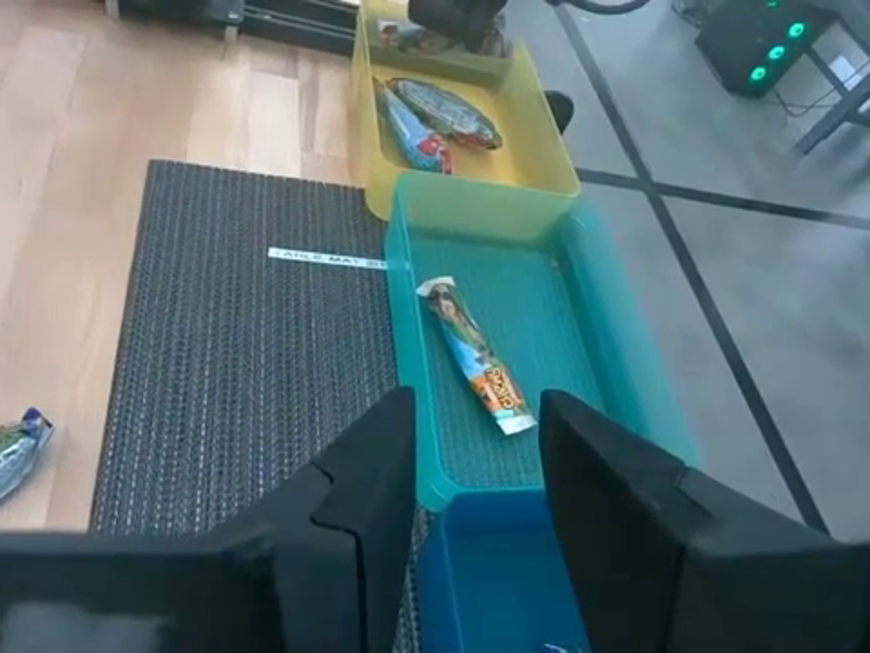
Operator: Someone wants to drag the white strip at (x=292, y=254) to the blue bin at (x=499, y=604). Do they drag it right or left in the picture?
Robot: Right
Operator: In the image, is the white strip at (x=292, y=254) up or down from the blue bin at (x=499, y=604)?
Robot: Up
